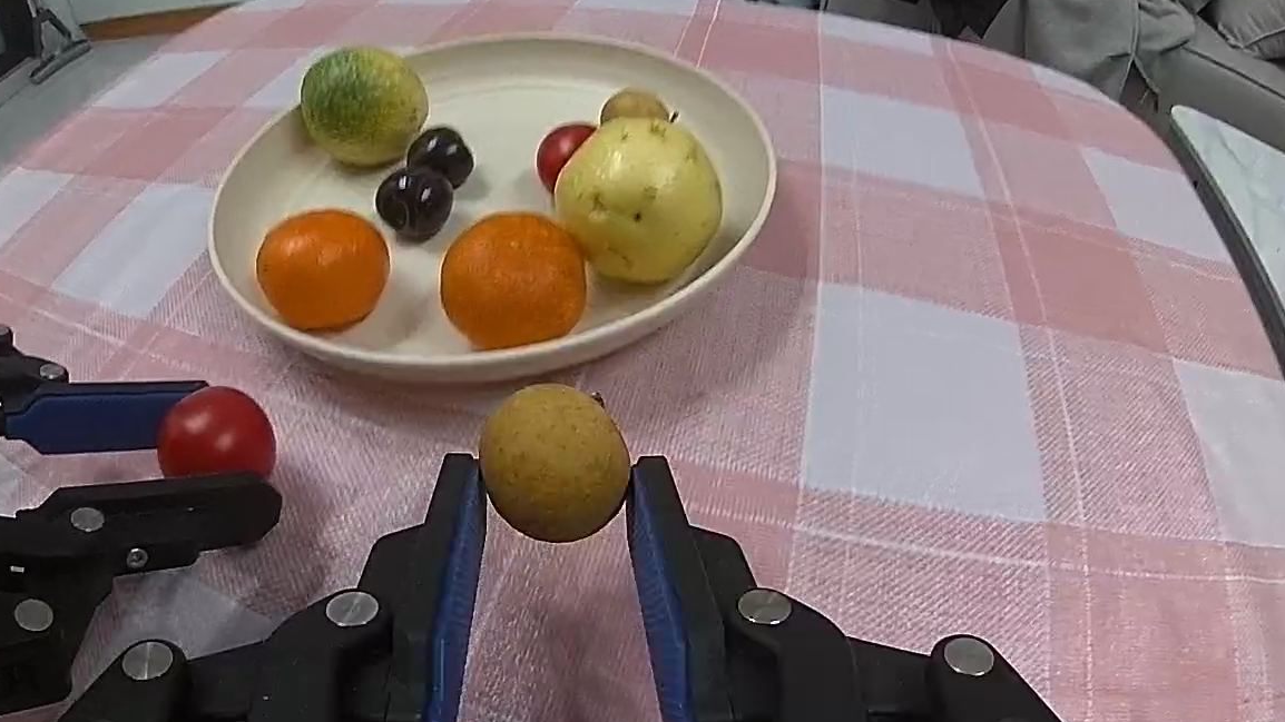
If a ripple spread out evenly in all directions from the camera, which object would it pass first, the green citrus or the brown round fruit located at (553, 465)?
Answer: The brown round fruit.
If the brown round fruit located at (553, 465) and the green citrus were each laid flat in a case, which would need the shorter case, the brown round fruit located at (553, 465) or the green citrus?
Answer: The brown round fruit.
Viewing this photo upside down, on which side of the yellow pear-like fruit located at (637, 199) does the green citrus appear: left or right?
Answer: Right.
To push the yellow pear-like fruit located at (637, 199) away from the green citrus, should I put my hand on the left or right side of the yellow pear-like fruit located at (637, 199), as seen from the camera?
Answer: Left.
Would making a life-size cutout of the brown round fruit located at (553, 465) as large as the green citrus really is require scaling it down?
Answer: No.
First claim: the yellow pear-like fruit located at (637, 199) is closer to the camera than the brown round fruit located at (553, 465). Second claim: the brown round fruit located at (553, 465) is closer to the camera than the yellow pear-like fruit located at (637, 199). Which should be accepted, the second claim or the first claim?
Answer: The second claim.
